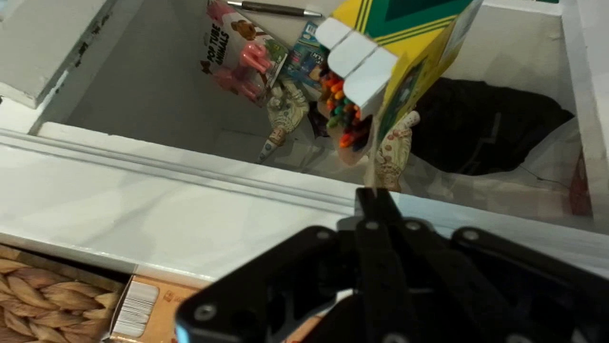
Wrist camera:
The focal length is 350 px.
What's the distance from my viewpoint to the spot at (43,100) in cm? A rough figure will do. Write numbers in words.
Thirty-one centimetres
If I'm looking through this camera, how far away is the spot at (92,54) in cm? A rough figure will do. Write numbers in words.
Thirty-six centimetres
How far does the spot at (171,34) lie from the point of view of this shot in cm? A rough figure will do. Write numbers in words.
Fifty-five centimetres
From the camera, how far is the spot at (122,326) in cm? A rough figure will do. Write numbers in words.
Twenty-nine centimetres
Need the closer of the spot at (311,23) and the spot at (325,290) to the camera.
The spot at (325,290)
